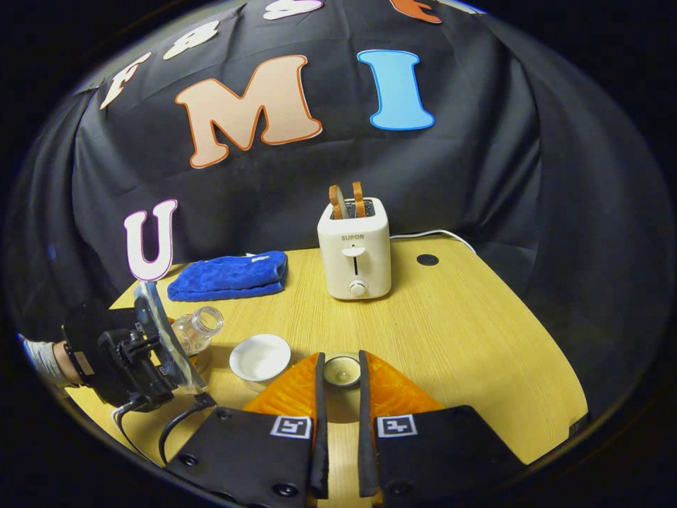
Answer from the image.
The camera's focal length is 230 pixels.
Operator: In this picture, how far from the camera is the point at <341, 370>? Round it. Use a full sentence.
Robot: Relative to the camera, the point at <341, 370> sits at a depth of 12 cm.
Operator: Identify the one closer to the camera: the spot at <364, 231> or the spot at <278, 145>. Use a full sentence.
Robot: Between the spot at <364, 231> and the spot at <278, 145>, the one more in the foreground is the spot at <364, 231>.
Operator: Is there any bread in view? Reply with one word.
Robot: Yes
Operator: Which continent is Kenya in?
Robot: Kenya is in Africa.
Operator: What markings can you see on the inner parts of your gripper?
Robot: Each side of the gripper has a square black-and-white marker on it.
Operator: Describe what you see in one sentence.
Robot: A gripper reaches over a light wooden table holding a white toaster with bread in it, a blue cloth, a white bowl and a clear glass container, with large colourful letters on a black curtain behind.
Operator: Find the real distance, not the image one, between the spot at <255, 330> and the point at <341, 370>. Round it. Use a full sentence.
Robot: The distance from the spot at <255, 330> to the point at <341, 370> is 30 cm.
